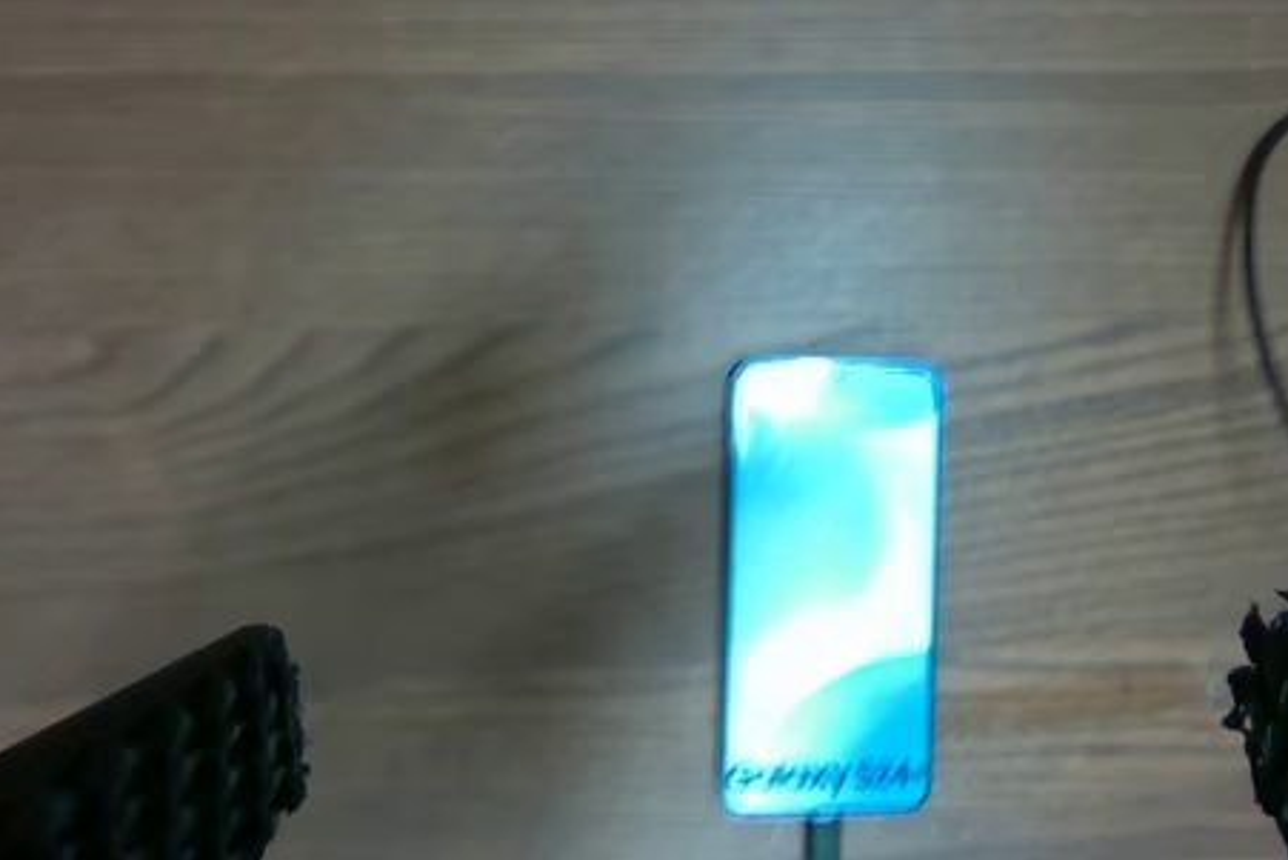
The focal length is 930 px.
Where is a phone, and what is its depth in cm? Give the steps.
Position in the image: (835, 418)
Edge pixels: (727, 585), (935, 590)
Span in the image = sqrt((935 - 727)^2 + (590 - 585)^2) = 208 px
Actual span: about 7.4 cm
Depth = focal length * actual span / span in the image = 930 * 7.4 / 208 = 33.1 cm
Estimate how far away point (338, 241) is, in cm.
31.8
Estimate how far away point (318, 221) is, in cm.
31.7
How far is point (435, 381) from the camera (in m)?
0.32
